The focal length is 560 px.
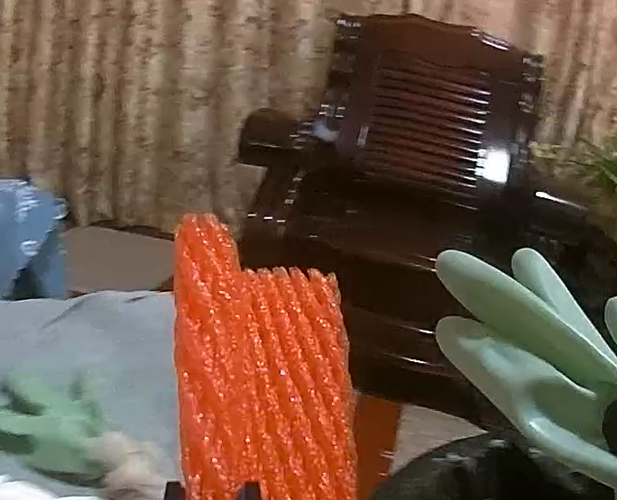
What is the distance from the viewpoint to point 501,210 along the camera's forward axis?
1.65 metres

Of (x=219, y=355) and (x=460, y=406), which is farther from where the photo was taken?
(x=460, y=406)

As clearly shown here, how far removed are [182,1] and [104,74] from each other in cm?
45.2

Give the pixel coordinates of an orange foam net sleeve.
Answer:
[266, 407]

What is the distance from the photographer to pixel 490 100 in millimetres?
1731

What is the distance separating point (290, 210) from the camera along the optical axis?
1357 millimetres

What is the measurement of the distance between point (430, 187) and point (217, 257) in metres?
1.69

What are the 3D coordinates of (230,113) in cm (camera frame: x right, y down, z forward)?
(-28.9, -54.4, 214.2)

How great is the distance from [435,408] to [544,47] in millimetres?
1325

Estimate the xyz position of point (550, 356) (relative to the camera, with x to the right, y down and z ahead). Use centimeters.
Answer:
(7.8, 3.0, 16.4)

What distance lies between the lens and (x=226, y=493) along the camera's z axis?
4.20 inches

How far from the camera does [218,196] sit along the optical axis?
224.1 centimetres

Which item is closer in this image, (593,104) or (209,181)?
(593,104)

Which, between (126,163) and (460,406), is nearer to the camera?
(460,406)

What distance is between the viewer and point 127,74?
84.21 inches

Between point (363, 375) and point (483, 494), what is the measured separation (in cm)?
107.9

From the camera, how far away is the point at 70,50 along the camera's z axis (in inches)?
84.20

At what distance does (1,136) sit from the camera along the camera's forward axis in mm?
2296
